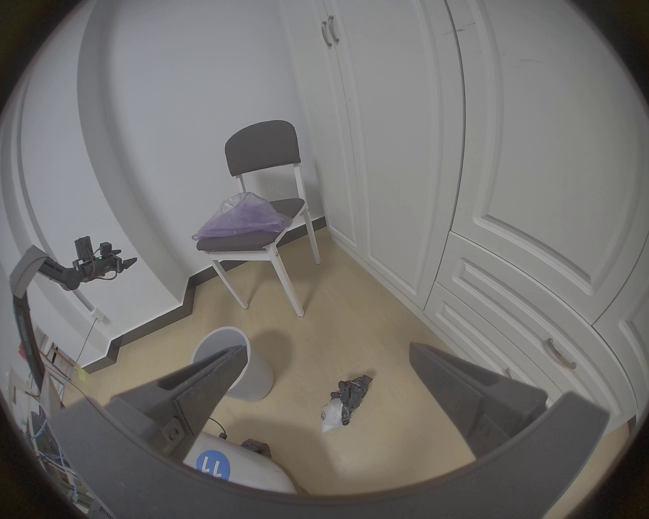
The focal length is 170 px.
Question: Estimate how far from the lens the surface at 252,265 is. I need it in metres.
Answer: 1.196 metres or so.

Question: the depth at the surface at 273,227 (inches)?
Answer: Around 21.0 inches.

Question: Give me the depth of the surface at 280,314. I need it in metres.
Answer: 0.827 metres, roughly.

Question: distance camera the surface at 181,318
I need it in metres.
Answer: Somewhere near 0.882 metres.

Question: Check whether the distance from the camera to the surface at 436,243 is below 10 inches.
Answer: no

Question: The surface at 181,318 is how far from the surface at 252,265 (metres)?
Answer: I get 0.607 metres.

